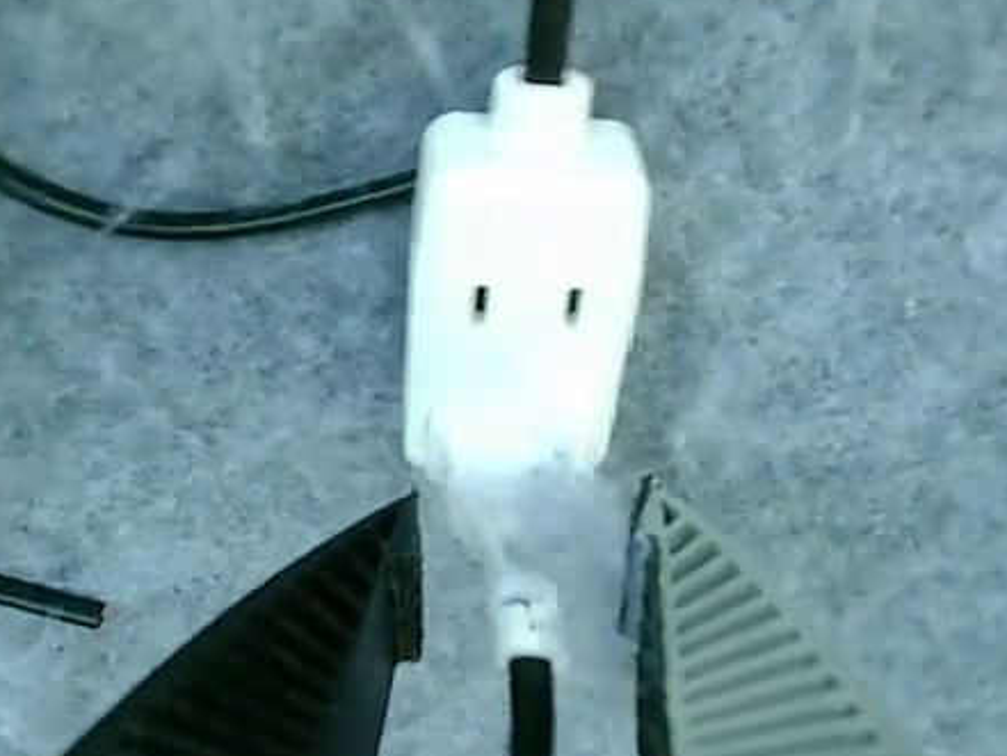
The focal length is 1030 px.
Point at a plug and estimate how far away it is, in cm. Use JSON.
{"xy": [533, 206], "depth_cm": 13.2}
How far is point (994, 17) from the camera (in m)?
0.133
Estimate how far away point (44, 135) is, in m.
0.143
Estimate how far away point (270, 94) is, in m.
0.140
